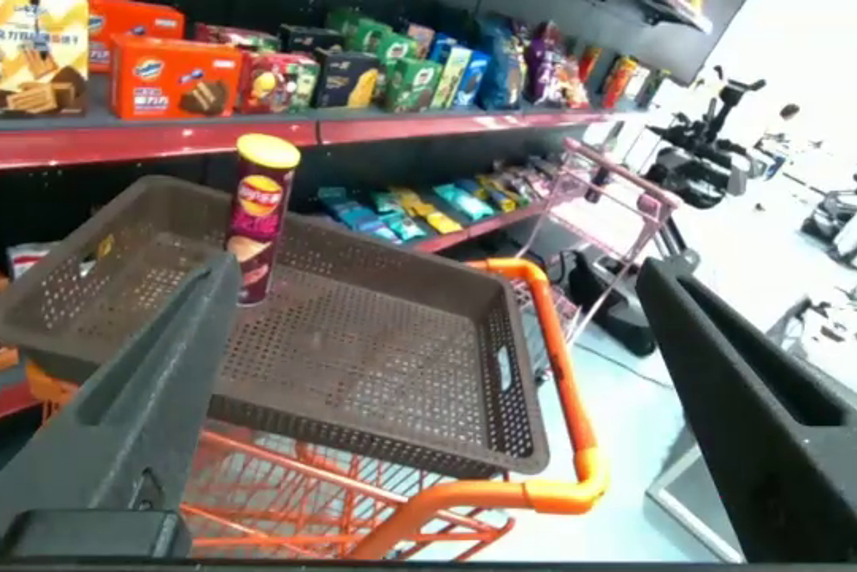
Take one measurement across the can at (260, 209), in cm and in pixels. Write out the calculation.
True span ≈ 20.0 cm
Endpoints: (249, 303), (269, 136)
Span in the image = √((269 - 249)² + (303 - 136)²) = 168 px
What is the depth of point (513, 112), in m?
1.303
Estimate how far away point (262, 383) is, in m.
0.561
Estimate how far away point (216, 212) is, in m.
0.709
